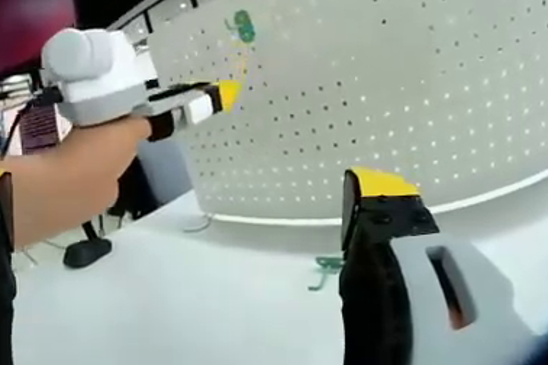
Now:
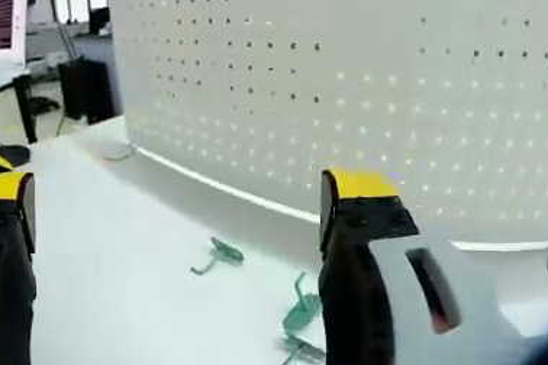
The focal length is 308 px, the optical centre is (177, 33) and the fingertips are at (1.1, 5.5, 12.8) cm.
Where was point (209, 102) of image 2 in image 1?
[264, 154]
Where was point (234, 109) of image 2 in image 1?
[286, 153]
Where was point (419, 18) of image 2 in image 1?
[427, 27]
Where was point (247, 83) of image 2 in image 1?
[292, 128]
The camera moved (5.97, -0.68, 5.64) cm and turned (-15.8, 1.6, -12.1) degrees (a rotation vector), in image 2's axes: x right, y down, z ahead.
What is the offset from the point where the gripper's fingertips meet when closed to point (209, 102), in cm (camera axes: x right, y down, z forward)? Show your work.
In image 1: (264, 154)
Lens distortion: too large to triangulate
Depth by eye ≈ 37.5 cm
Right of the camera ≈ 4.0 cm
Down from the camera ≈ 8.6 cm
From the fingertips = (right, down, depth) - fingertips = (4.0, 8.6, 37.5) - (1.1, 5.5, 12.8) = (2.9, 3.1, 24.7) cm
Would the fingertips close on that exact spot? no
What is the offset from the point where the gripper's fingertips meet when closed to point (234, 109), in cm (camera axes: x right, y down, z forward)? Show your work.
In image 1: (286, 153)
Lens distortion: too large to triangulate
Depth by eye ≈ 35.0 cm
Right of the camera ≈ 6.7 cm
Down from the camera ≈ 9.0 cm
From the fingertips = (right, down, depth) - fingertips = (6.7, 9.0, 35.0) - (1.1, 5.5, 12.8) = (5.6, 3.5, 22.2) cm
Would the fingertips close on that exact spot? no
